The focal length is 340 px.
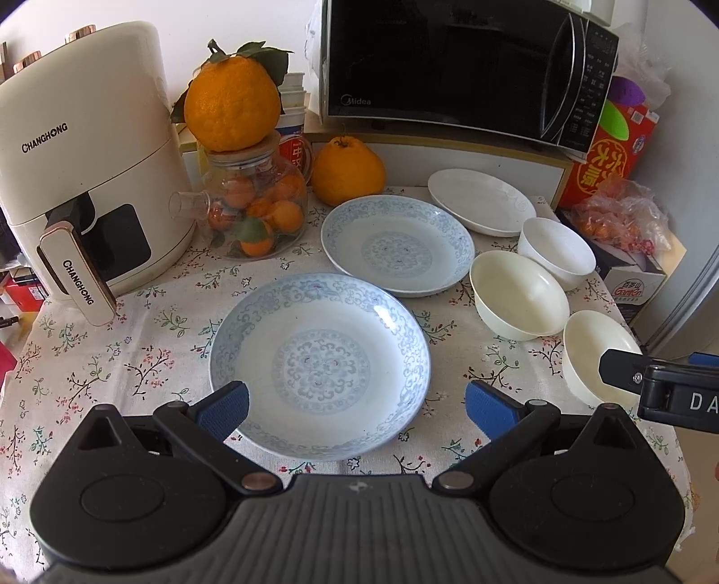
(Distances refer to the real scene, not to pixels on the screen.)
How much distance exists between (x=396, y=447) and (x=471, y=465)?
0.646 feet

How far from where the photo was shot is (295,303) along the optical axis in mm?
323

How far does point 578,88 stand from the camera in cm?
35.3

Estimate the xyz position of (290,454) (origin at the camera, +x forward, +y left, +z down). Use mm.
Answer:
(213, 46, 104)

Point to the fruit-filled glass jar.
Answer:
[254,211]

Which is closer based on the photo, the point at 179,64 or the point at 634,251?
the point at 179,64

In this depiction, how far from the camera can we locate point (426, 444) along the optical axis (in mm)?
247

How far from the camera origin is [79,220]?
22.5cm

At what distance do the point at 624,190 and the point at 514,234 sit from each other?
450 mm

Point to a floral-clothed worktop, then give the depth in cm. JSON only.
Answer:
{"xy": [148, 360], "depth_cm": 27.7}

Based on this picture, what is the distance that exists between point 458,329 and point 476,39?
390 mm

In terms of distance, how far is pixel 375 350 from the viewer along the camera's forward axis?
30.2cm

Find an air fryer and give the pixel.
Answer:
[86, 148]

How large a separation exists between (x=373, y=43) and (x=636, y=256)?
744 mm

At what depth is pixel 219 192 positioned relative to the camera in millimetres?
322

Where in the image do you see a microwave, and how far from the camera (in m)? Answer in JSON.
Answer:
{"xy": [468, 68], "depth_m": 0.358}

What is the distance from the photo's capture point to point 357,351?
0.299 meters

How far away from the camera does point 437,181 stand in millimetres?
489

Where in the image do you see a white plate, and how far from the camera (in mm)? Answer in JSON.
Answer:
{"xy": [481, 202], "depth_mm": 503}

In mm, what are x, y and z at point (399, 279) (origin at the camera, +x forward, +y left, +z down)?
(362, -47, -28)

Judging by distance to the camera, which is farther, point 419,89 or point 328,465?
point 419,89

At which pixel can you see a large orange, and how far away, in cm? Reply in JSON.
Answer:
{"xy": [232, 106], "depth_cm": 24.3}

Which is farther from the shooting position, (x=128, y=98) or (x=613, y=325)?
(x=613, y=325)
